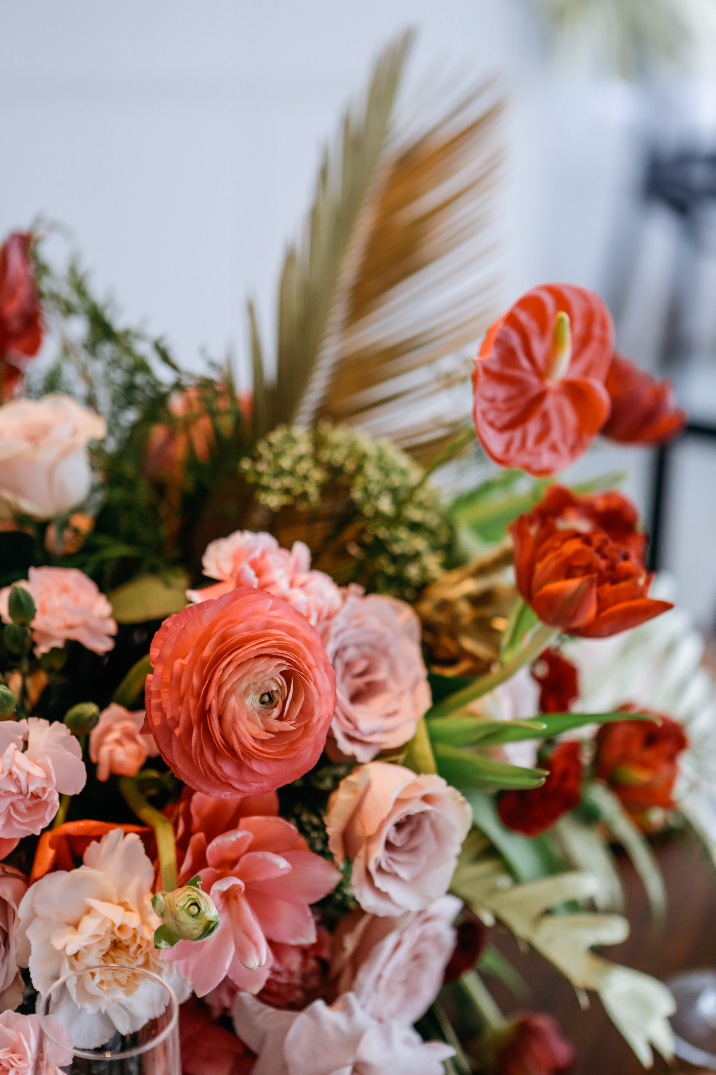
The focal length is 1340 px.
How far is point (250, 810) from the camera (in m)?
0.515
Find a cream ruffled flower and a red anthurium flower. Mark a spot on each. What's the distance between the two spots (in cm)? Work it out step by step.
Cream ruffled flower: at (99, 939), depth ~ 47.2 cm
Red anthurium flower: at (543, 378), depth ~ 56.3 cm
Difference across the image ~ 26.9 cm
Depth difference = 56.3 - 47.2 = 9.1 cm
Total distance = sqrt(difference across the image**2 + depth difference**2) = sqrt(26.9**2 + 9.1**2) = 28.4 cm
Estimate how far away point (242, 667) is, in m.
0.459
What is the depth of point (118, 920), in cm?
47.4
